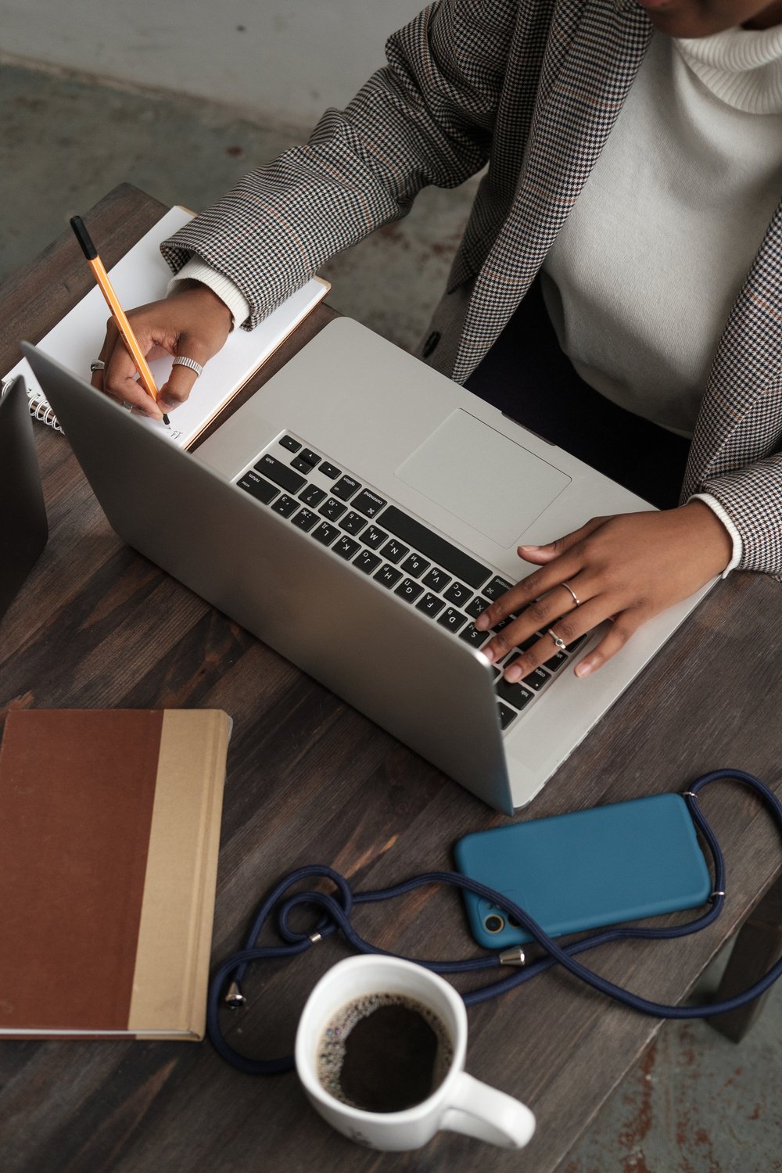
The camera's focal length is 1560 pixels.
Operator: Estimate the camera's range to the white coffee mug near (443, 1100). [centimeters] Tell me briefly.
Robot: Its depth is about 73.9 cm.
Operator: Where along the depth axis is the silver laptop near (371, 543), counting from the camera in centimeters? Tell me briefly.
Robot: The depth is 95.7 cm.
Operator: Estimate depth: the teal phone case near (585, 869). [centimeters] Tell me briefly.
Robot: 86.6 cm, roughly.
